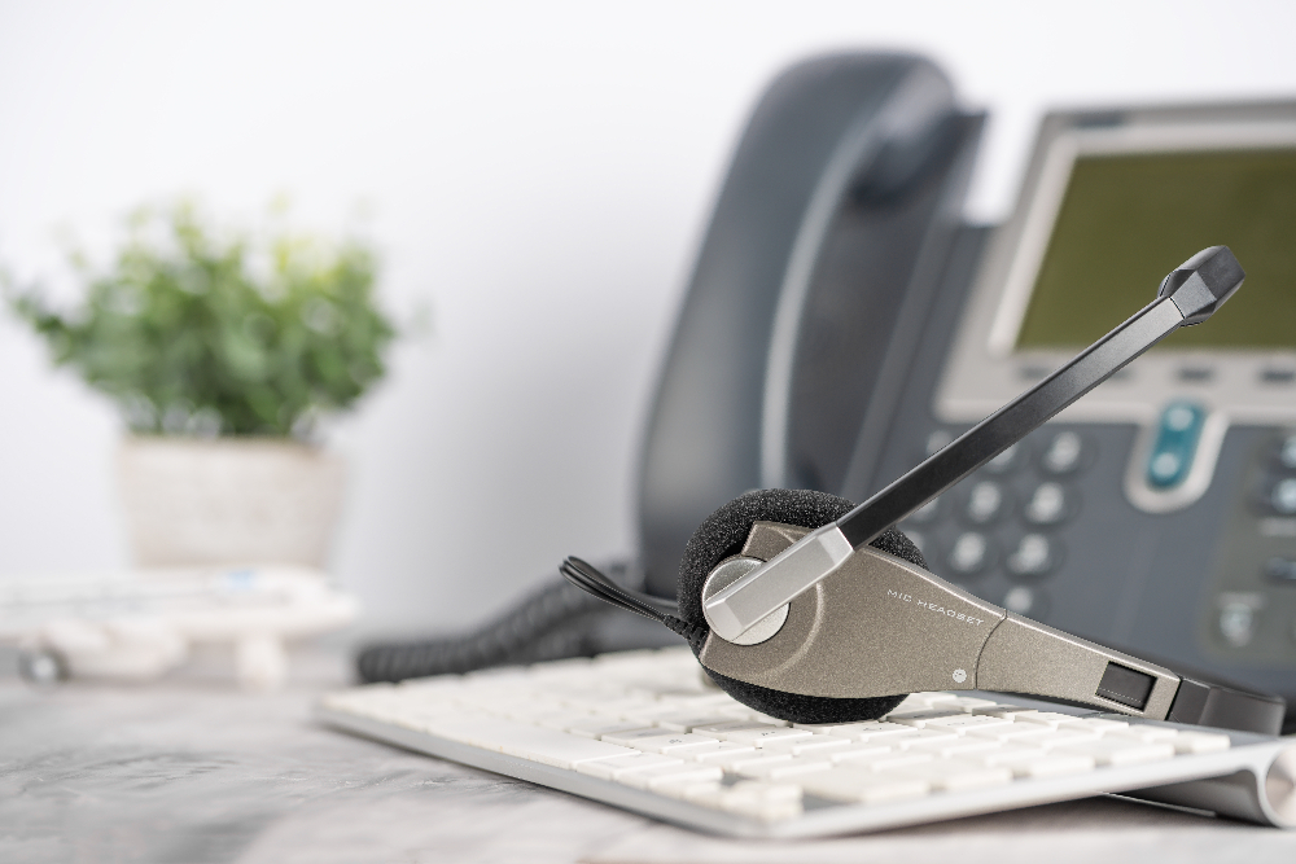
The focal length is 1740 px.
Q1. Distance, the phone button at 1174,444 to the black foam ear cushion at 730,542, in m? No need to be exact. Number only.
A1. 0.17

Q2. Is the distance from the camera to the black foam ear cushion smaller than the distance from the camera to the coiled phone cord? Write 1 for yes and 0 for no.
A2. 1

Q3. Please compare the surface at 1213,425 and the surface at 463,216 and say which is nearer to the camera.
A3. surface at 1213,425

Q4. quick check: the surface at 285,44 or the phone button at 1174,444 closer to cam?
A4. phone button at 1174,444

